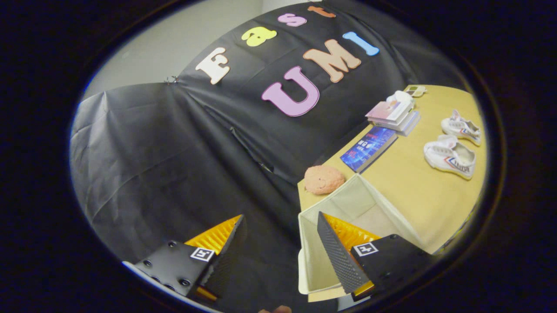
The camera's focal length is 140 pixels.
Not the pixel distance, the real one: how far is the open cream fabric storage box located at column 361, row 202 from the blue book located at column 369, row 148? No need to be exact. around 31 centimetres
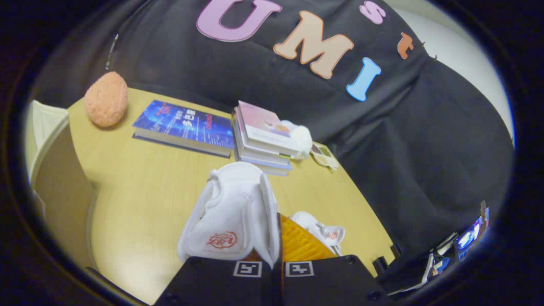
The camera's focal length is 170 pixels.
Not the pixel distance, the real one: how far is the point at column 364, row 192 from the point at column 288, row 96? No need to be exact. around 91 centimetres
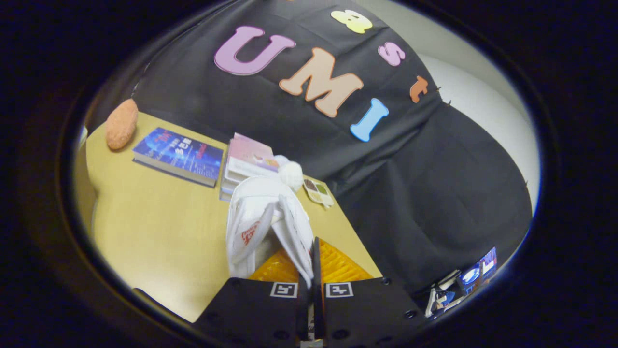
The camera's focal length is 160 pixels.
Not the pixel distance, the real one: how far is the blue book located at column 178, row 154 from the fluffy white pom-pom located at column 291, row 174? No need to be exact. around 36 centimetres
